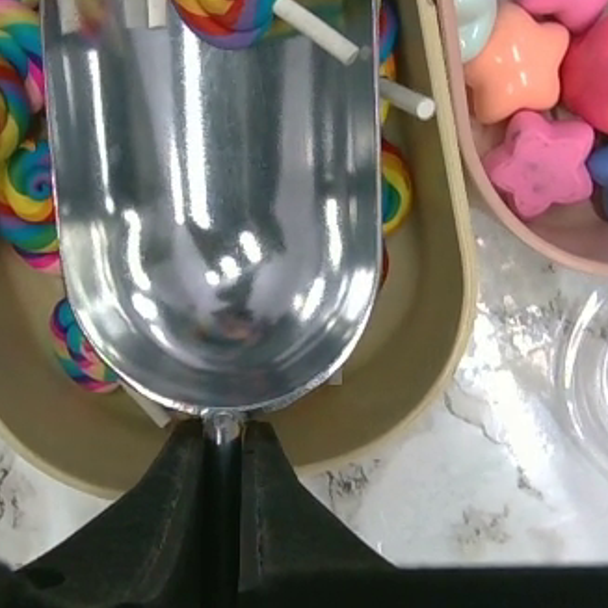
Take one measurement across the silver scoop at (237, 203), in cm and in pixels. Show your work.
True span ≈ 5.5 cm
Edge pixels: (58, 211), (379, 198)
Span in pixels = √((379 − 58)² + (211 − 198)²) = 321 px
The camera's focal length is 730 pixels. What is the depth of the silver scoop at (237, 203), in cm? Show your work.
Depth = focal length × true span / span in pixels = 730 × 5.5 / 321 = 12.5 cm
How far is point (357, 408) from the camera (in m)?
0.155
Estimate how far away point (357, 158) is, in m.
0.123
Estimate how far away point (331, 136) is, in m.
0.123
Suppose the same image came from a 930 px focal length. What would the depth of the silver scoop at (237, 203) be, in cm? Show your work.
Depth = focal length × true span / span in pixels = 930 × 5.5 / 321 = 15.9 cm
